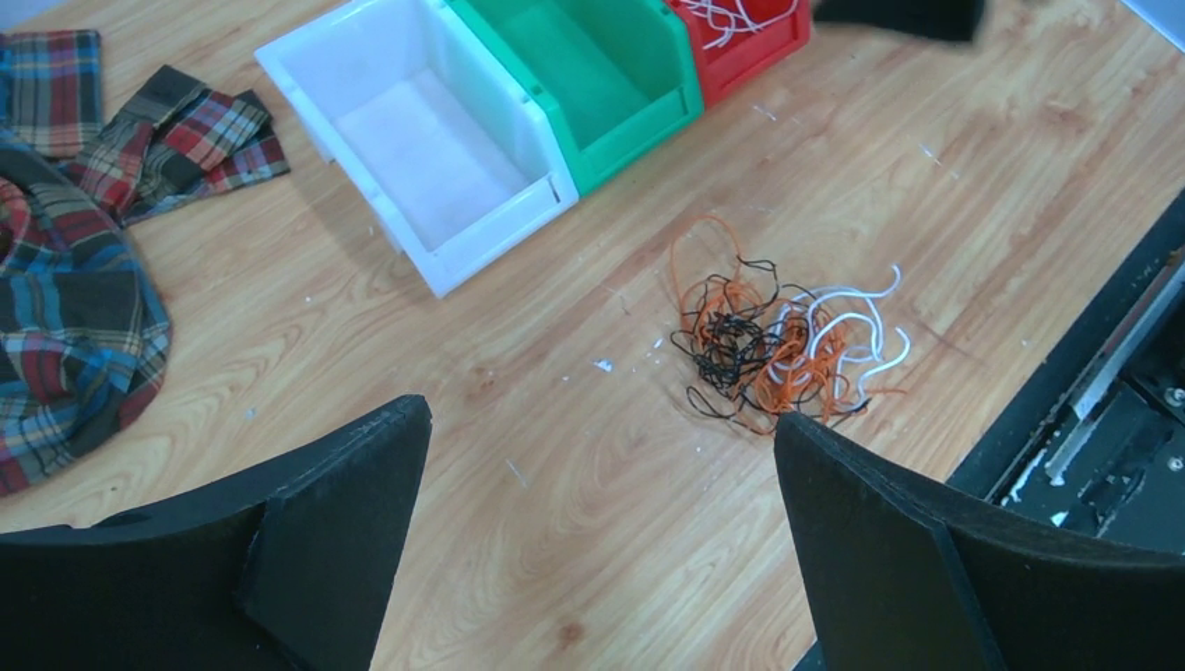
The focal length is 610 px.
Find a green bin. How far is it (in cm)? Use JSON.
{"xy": [598, 59], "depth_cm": 48.5}
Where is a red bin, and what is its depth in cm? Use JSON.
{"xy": [730, 62], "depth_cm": 45.1}
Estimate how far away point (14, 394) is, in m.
0.345
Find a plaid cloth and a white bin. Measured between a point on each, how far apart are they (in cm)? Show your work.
Plaid cloth: pixel (186, 146), depth ≈ 41.2 cm
White bin: pixel (417, 112), depth ≈ 45.4 cm
Offset in the image plane ≈ 15.2 cm
Depth offset = 45.4 - 41.2 = 4.2 cm
Total distance = √(offset in the image plane² + depth offset²) = √(15.2² + 4.2²) = 15.8 cm
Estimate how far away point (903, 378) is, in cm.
44.4
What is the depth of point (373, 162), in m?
0.439
